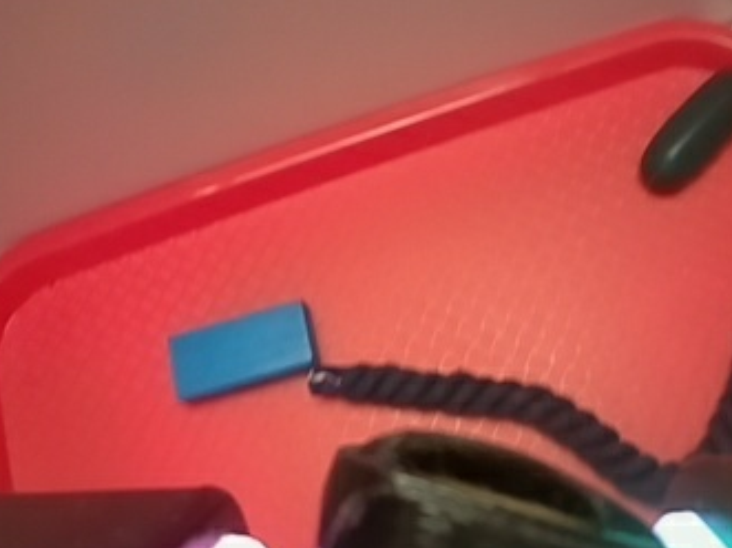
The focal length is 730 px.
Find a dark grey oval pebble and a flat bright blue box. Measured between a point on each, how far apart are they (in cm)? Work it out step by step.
Dark grey oval pebble: pixel (699, 129), depth ≈ 32.1 cm
Flat bright blue box: pixel (244, 352), depth ≈ 31.7 cm
Gap in the image plane ≈ 22.3 cm
Depth gap = 32.1 - 31.7 = 0.4 cm
Distance = √(gap in the image plane² + depth gap²) = √(22.3² + 0.4²) = 22.3 cm
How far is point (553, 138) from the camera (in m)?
0.345
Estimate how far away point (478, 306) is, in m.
0.324
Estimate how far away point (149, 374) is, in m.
0.328
